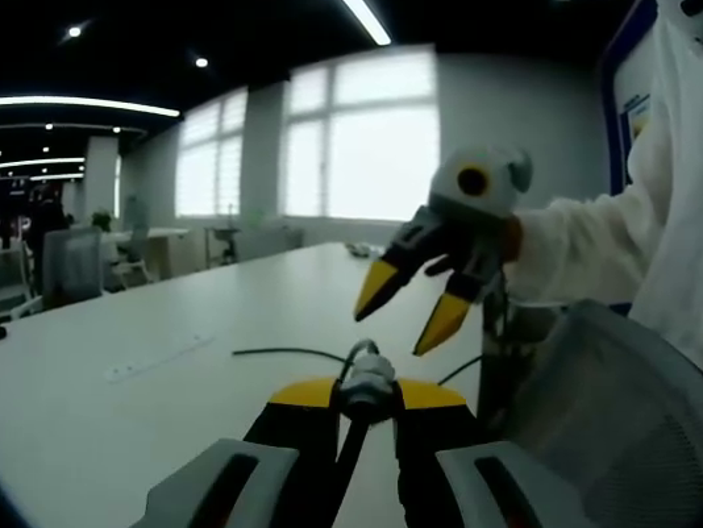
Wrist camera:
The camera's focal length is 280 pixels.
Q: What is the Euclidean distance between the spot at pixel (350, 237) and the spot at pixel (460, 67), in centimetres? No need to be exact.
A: About 187 centimetres
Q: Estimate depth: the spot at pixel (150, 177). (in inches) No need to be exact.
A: About 153 inches
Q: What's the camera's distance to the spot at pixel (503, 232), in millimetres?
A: About 217 millimetres
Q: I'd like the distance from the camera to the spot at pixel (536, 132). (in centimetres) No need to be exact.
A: About 170 centimetres
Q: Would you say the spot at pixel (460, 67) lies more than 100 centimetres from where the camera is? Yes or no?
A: Yes
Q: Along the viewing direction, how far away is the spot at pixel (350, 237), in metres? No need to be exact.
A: About 2.59 metres
